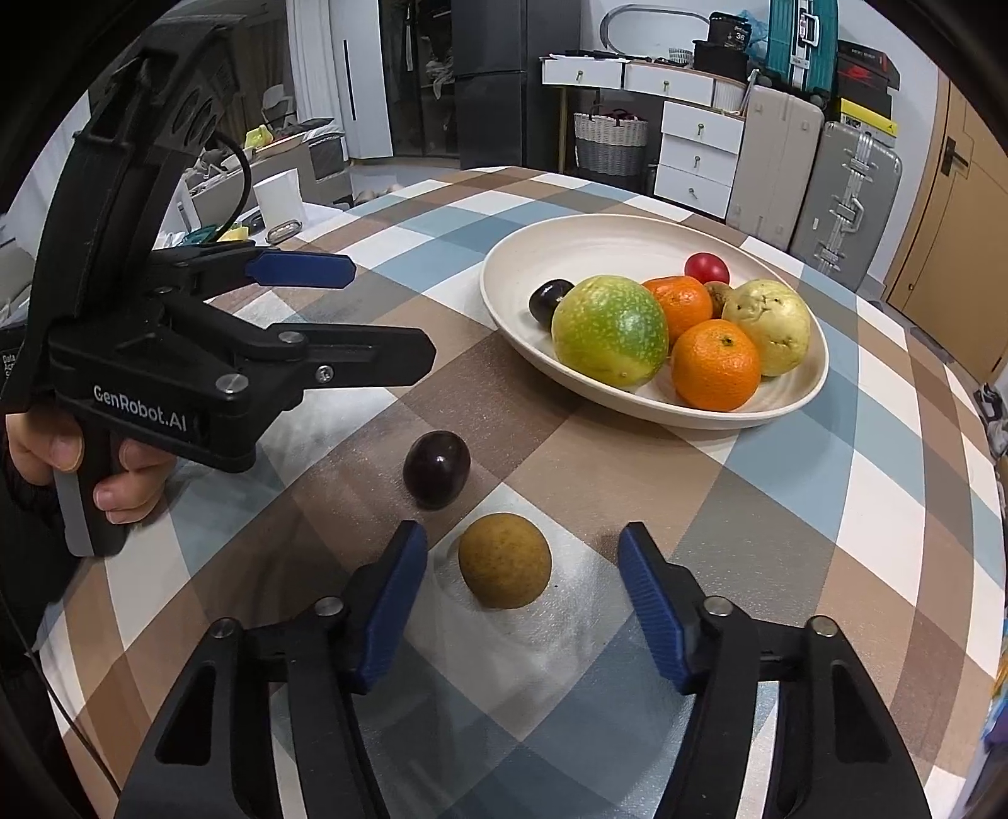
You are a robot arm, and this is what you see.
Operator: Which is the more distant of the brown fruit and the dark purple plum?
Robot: The dark purple plum.
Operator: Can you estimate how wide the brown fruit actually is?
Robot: Roughly 1.0 inches.
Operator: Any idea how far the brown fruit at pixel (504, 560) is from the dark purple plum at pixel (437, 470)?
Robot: Roughly 1.5 inches.
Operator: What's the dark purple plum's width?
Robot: Roughly 0.9 inches.
